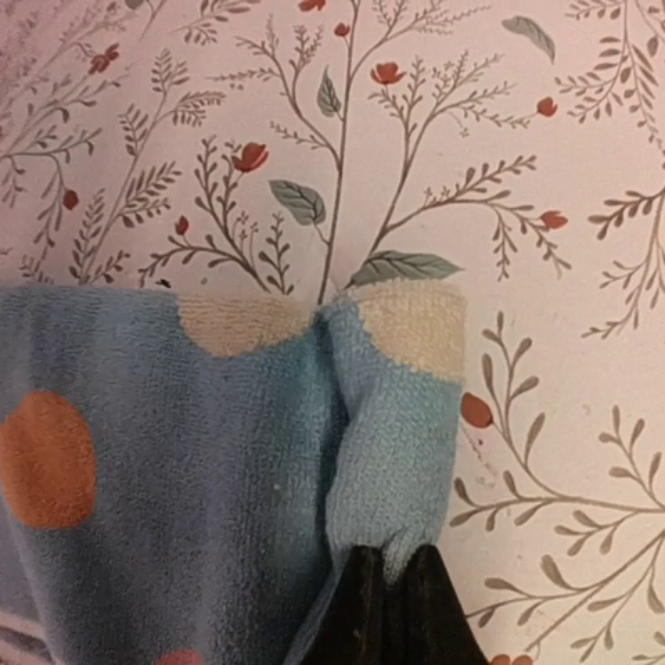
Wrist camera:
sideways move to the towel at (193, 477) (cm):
left by 5
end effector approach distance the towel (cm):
2
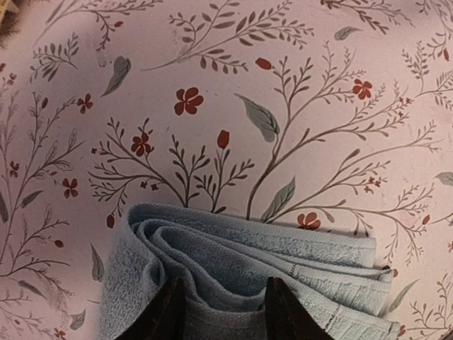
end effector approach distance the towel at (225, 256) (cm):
2
